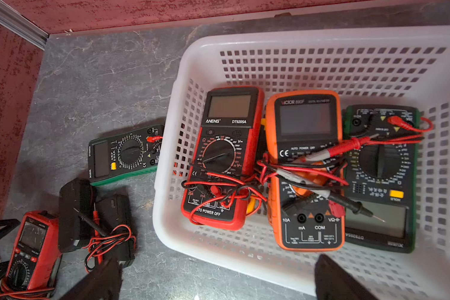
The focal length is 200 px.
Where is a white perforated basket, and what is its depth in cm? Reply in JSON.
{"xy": [435, 70], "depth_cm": 23.4}
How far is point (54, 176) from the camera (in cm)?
45.5
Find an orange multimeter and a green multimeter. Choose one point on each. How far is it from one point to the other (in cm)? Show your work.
Orange multimeter: at (302, 113), depth ≈ 23.2 cm
Green multimeter: at (123, 155), depth ≈ 38.0 cm
Gap across the image ≈ 27.7 cm
Depth gap = 38.0 − 23.2 = 14.8 cm
Straight-line distance = √(gap across the image² + depth gap²) = √(27.7² + 14.8²) = 31.4 cm
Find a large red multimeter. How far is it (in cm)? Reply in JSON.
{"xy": [226, 144], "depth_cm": 27.1}
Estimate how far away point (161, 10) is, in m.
0.435
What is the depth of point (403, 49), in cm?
22.7
